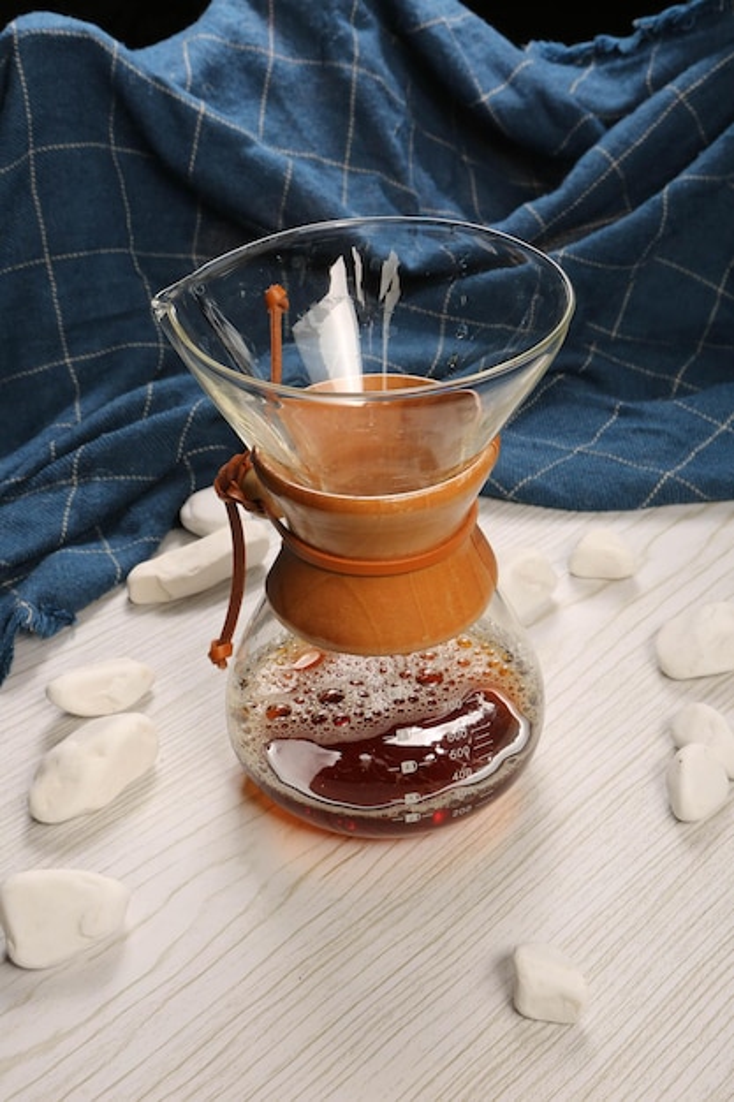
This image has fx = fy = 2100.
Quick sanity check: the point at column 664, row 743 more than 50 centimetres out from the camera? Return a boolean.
True

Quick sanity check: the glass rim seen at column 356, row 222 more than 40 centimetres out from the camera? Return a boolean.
True

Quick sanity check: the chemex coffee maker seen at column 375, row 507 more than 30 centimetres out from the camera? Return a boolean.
True

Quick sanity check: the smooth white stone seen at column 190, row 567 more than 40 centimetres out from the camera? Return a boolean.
True

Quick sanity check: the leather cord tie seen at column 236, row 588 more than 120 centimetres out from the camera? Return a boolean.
False

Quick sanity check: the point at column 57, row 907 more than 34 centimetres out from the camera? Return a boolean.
True

